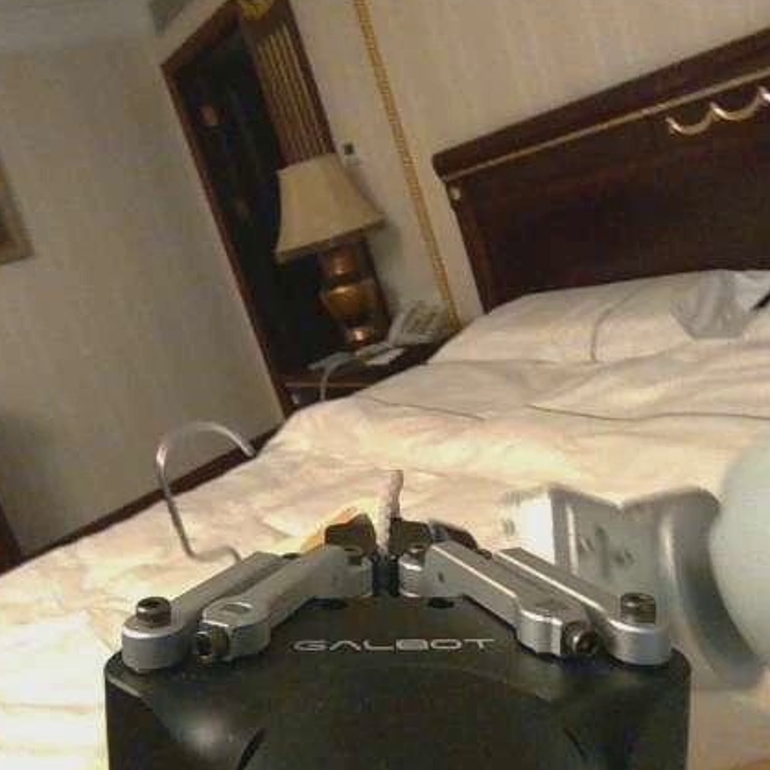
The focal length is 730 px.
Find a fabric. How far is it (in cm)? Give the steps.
Pixel: (638, 317)
Edge pixels: (448, 343), (758, 302)
Size in pixels = √((758 − 448)² + (343 − 302)²) = 313 px
Real size ≈ 80.6 cm
Depth = focal length × real size / size in pixels = 730 × 80.6 / 313 = 188.0 cm
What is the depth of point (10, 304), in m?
3.382
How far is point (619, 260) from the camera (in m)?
2.080
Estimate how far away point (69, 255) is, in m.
3.539
